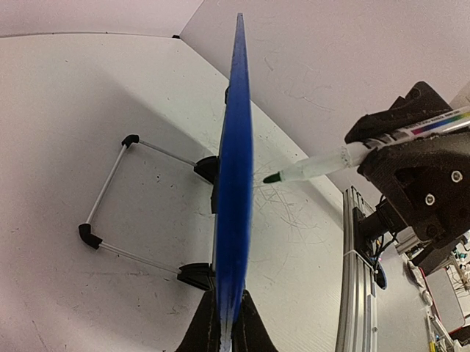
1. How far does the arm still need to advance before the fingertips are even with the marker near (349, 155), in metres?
0.023
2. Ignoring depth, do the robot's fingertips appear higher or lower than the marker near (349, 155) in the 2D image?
lower
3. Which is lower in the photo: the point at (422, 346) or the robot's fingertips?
the point at (422, 346)
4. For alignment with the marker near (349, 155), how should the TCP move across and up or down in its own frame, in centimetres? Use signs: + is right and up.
(4.8, 5.3)
